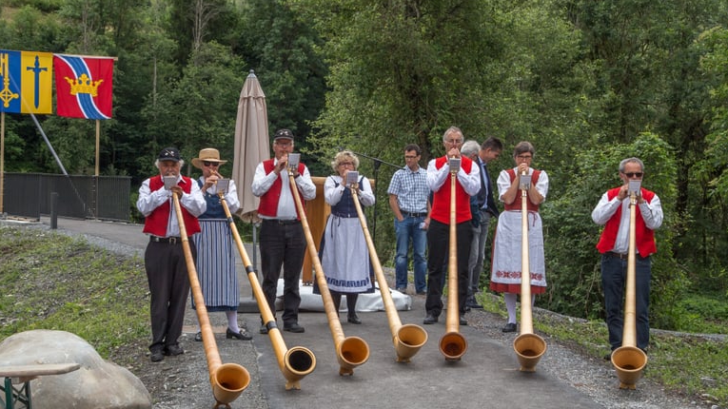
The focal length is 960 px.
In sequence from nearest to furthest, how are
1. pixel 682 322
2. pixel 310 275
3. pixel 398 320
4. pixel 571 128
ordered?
1. pixel 398 320
2. pixel 310 275
3. pixel 682 322
4. pixel 571 128

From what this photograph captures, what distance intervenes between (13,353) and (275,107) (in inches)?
1667

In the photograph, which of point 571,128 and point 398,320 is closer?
point 398,320

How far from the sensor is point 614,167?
14.4 m

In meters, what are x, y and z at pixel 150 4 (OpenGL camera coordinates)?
(-12.11, 11.38, -54.85)

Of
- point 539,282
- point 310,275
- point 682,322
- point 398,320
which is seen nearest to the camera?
point 398,320

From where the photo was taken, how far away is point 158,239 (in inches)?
321

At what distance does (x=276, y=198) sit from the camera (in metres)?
8.88

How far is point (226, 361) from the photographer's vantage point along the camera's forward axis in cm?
778

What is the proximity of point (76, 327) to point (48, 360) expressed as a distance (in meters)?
6.16

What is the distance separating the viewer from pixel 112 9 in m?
50.9

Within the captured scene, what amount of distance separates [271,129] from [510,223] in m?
43.8

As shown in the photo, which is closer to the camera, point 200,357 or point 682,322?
point 200,357

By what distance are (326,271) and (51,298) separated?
822 centimetres

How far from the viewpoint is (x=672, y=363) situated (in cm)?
932

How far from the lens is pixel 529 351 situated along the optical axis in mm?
7575

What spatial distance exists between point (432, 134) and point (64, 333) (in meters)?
12.5

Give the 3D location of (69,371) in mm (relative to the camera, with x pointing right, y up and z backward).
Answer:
(-1653, -939, -5424)

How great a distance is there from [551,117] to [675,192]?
1084cm

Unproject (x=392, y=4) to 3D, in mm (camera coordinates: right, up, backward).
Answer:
(532, 3728, -17904)

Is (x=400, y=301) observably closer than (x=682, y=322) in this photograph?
Yes

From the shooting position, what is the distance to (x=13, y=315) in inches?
607

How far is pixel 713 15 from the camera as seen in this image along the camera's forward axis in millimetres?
28703
